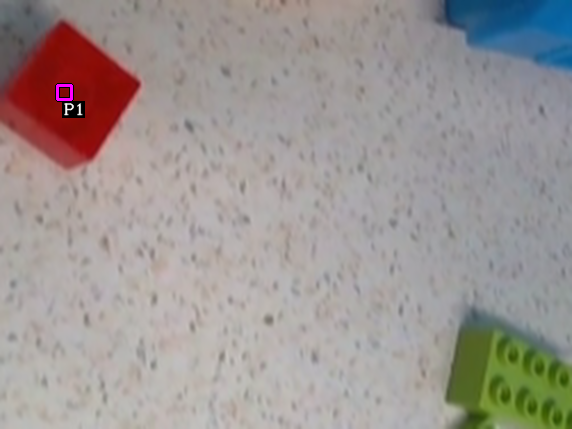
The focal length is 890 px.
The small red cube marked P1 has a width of 3.3 centimetres.
